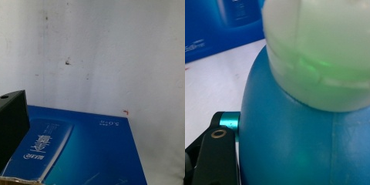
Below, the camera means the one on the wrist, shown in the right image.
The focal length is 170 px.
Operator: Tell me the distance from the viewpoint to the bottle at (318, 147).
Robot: around 5.8 cm
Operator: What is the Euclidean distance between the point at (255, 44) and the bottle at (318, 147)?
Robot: around 30.3 cm
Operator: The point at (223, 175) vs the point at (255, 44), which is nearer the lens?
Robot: the point at (223, 175)
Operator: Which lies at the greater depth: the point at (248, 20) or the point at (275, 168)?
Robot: the point at (248, 20)
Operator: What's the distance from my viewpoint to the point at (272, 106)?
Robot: around 6.9 cm
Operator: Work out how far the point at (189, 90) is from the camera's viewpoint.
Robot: around 27.7 cm
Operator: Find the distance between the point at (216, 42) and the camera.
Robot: around 29.9 cm
